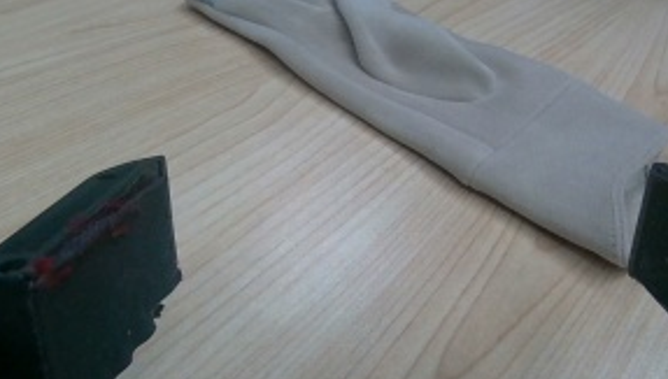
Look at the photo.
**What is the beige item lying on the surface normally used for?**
Protecting the hand

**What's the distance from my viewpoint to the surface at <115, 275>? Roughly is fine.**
3 inches

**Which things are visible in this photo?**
A beige glove, a wood-grain surface and two dark gripper fingers are visible.

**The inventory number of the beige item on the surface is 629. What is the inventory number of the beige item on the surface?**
The inventory number of the beige item is 629.

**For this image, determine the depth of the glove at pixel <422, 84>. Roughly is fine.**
9 inches

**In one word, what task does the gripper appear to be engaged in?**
Grasping

